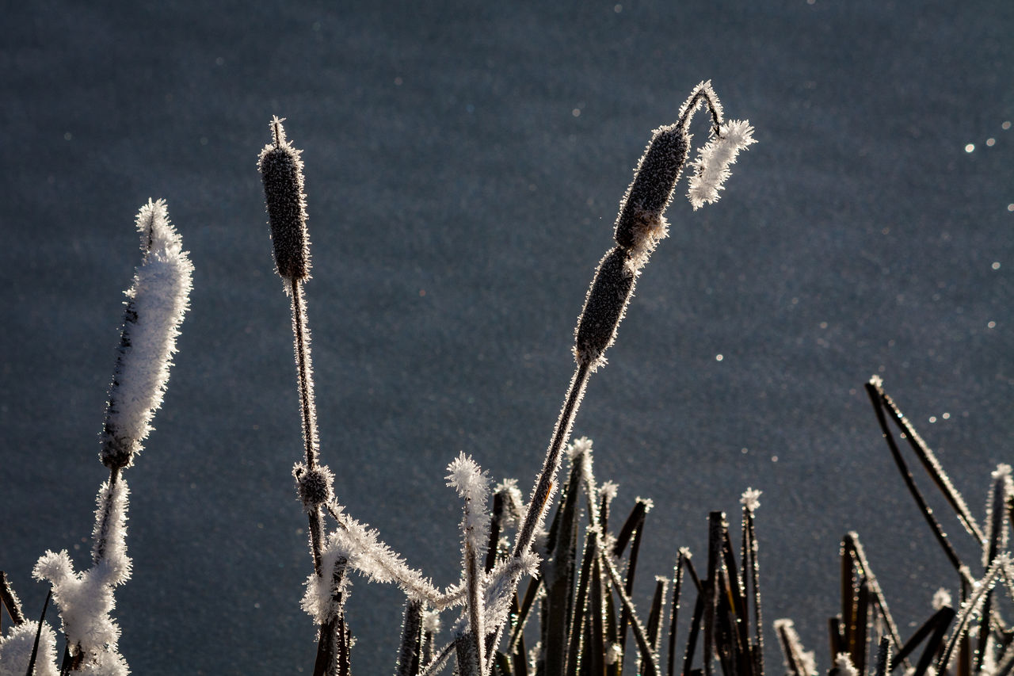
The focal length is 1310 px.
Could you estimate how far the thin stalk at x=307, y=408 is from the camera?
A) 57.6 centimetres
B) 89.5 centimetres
B
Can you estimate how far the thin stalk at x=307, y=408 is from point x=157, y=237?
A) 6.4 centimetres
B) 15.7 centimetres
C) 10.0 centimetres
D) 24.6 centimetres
B
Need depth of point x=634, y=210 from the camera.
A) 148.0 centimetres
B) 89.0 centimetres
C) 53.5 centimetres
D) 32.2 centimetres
B
